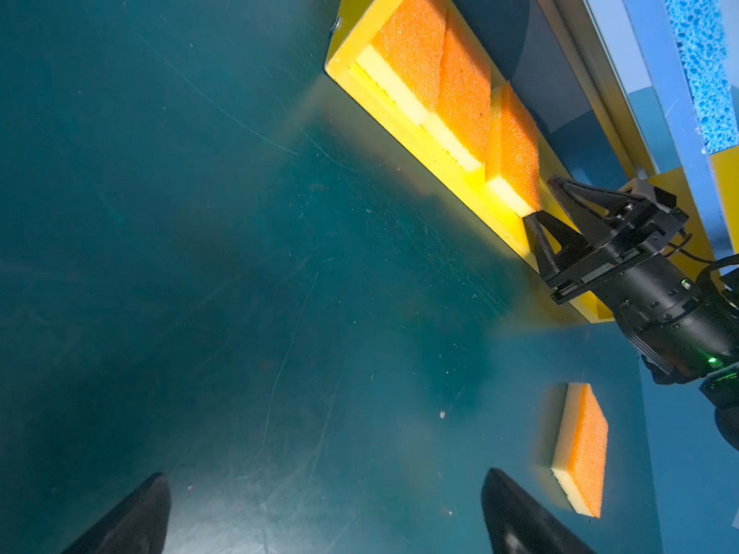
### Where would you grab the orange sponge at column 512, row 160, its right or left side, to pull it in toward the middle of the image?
Left

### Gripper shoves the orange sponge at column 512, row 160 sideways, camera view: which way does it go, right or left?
Right

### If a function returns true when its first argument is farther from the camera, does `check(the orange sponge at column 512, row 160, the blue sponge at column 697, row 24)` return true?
Yes

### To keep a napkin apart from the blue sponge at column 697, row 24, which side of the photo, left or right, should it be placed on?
Left

